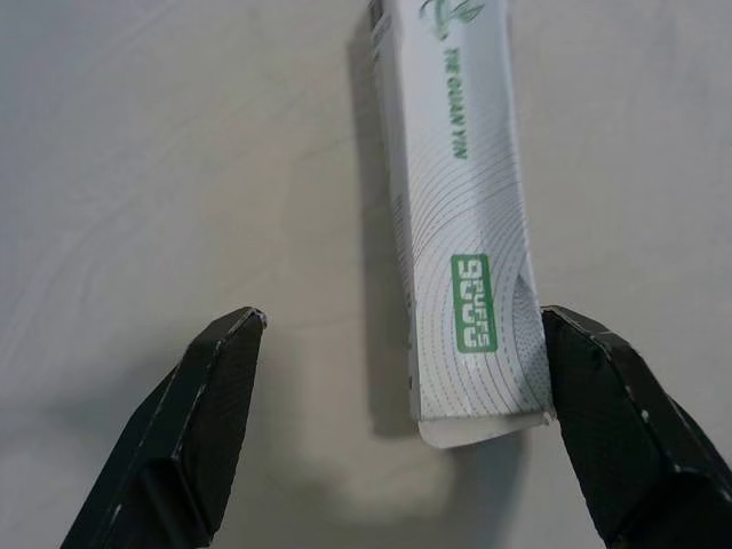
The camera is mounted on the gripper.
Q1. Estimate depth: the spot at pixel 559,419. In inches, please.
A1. 3.9 inches

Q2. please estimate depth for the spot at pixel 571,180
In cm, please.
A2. 14.1 centimeters

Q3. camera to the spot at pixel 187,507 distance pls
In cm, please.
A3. 7.0 centimeters

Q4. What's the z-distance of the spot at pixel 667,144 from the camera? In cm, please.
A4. 13.9 centimeters

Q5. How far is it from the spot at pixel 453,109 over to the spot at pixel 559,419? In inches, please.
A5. 3.2 inches

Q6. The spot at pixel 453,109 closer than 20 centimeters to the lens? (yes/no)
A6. yes

